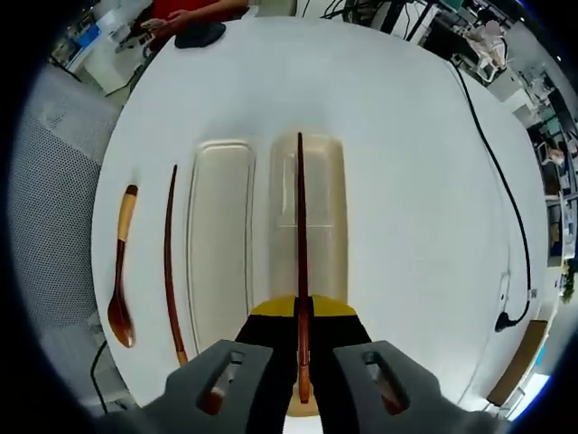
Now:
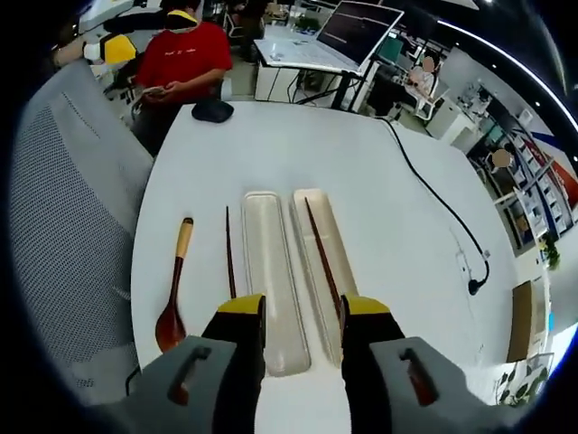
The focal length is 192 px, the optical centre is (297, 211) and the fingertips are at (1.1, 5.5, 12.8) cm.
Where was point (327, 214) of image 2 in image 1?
[334, 177]
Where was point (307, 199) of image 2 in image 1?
[302, 150]
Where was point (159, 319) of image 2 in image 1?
[109, 307]
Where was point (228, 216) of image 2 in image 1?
[174, 180]
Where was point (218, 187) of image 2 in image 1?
[174, 133]
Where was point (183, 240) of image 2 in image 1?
[124, 218]
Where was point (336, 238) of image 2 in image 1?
[341, 220]
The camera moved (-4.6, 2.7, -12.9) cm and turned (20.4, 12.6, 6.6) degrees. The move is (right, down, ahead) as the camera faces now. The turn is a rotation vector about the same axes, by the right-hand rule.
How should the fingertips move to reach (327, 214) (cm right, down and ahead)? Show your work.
Same point in image 1: (334, 177)
Lens distortion: small
With the camera's turn undone = (334, 177) rotated by (-20.4, -12.6, -6.6) degrees = (291, 245)
Shift in x = 291 − 327 = -36 px
Pixels from centre = 291 − 297 = -6 px
Depth = (focal length × move right − pixels from centre × move ahead) / shift = (192 × (-4.6) − (-6) × (-12.9)) / (-36) = (-883.2 − 77.4) / (-36) = -960.6 / (-36) = 26.7 cm
Right of the camera = (x − centre x) × depth / focal length = (327 − 297) × 26.7 / 192 = 4.2 cm
Down from the camera = (y − centre y) × depth / focal length = (214 − 211) × 26.7 / 192 = 0.4 cm
Offset = (right, down, depth) − fingertips = (4.2, 0.4, 26.7) − (1.1, 5.5, 12.8) = (3.1, -5.1, 13.9) cm
Between the fingers? no
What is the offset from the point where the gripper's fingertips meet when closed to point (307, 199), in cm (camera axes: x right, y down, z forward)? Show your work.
Same point in image 1: (302, 150)
Lens distortion: small
With the camera's turn undone = (302, 150) rotated by (-20.4, -12.6, -6.6) degrees = (257, 222)
Shift in x = 257 − 307 = -50 px
Pixels from centre = 257 − 297 = -40 px
Depth = (focal length × move right − pixels from centre × move ahead) / shift = (192 × (-4.6) − (-40) × (-12.9)) / (-50) = (-883.2 − 516) / (-50) = -1399.2 / (-50) = 28.0 cm
Right of the camera = (x − centre x) × depth / focal length = (307 − 297) × 28.0 / 192 = 1.5 cm
Down from the camera = (y − centre y) × depth / focal length = (199 − 211) × 28.0 / 192 = -1.8 cm
Offset = (right, down, depth) − fingertips = (1.5, -1.8, 28.0) − (1.1, 5.5, 12.8) = (0.4, -7.3, 15.2) cm
Between the fingers? no
